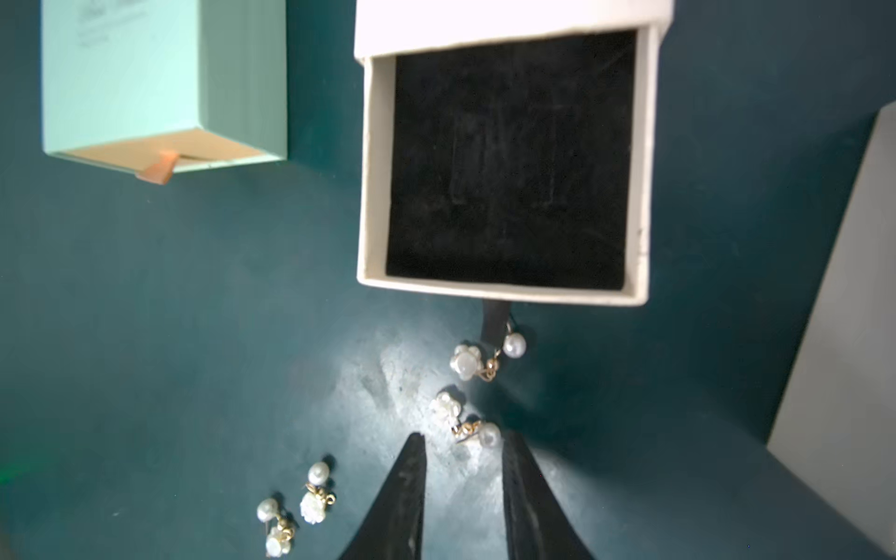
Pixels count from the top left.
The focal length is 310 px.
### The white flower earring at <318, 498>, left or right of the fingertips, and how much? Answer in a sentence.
Relative to the jaws, the side-to-side position of the white flower earring at <318, 498> is 58 mm to the left.

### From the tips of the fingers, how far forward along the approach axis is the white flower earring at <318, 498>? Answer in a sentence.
Measured along the approach axis, the fingertips are short of the white flower earring at <318, 498> by 18 mm.

